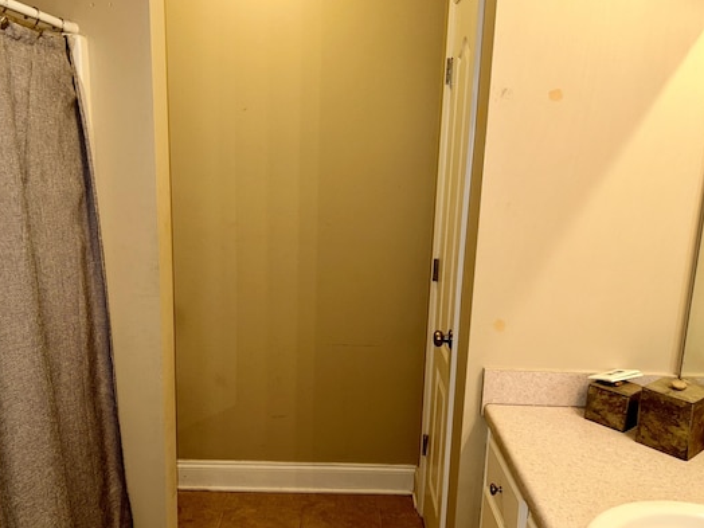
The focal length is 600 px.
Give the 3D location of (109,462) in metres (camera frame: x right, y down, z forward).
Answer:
(-0.73, 0.60, 1.78)

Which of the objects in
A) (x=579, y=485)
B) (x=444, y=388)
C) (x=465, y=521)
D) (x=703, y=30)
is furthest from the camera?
(x=444, y=388)

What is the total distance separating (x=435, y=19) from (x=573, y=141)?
112cm

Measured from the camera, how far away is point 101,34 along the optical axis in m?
1.61

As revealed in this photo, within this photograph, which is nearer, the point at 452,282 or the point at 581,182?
the point at 581,182

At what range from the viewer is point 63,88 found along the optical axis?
1539 mm

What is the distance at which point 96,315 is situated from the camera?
67.1 inches

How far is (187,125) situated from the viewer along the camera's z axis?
8.01 ft

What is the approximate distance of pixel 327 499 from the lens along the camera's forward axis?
8.96 ft

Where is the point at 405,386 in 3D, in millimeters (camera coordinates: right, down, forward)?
(240, 554, 2686)

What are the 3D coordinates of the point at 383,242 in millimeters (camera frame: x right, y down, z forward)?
(136, -92, 2562)

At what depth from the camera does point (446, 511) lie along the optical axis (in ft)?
6.47

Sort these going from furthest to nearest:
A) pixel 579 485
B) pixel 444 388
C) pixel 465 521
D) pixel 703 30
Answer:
pixel 444 388 > pixel 465 521 > pixel 703 30 > pixel 579 485

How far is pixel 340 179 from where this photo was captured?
2.50m

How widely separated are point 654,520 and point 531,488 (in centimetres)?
24

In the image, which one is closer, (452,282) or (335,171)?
(452,282)

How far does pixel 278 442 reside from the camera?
2.74m

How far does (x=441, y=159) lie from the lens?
243 centimetres

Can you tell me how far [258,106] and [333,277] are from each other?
2.54 feet

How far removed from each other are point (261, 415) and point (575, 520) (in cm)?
178

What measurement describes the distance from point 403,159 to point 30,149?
1.47 m

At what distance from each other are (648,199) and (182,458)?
7.35ft
